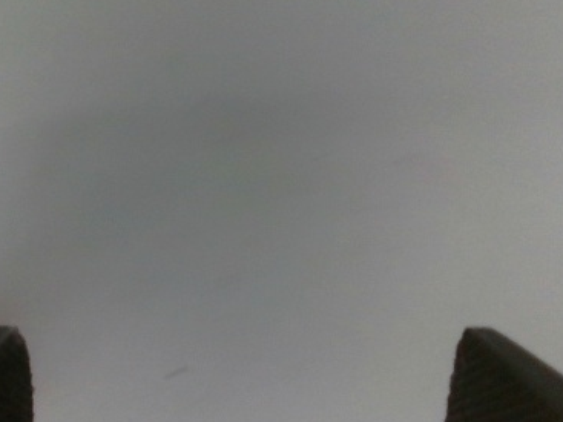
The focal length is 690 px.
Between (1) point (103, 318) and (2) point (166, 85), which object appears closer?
(1) point (103, 318)

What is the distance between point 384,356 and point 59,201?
0.767ft

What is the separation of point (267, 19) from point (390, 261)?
0.631ft

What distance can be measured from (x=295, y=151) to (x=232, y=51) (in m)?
0.089

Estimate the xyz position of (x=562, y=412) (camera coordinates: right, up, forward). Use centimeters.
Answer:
(3.5, -2.5, 9.3)

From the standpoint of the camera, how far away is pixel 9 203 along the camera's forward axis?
465 mm

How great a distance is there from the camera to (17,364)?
0.107m

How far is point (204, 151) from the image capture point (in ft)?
1.526

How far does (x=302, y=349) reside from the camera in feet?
1.382

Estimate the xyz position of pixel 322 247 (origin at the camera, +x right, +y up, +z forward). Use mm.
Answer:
(25, -23, 439)

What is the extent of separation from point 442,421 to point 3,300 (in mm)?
280

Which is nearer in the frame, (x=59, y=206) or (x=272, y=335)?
(x=272, y=335)

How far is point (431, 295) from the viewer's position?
0.426m

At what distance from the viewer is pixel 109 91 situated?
0.485m

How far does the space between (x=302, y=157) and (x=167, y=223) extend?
9.9 centimetres

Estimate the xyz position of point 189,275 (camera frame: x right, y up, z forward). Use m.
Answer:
(-0.058, -0.041, 0.440)

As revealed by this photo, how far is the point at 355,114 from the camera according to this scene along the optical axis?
0.465 meters

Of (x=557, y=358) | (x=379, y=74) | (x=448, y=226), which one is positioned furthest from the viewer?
(x=379, y=74)

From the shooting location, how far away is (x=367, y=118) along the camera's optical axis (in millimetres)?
463

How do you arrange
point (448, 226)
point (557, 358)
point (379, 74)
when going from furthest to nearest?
point (379, 74), point (448, 226), point (557, 358)

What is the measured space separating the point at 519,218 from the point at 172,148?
22.2 cm

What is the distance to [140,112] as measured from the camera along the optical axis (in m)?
0.478
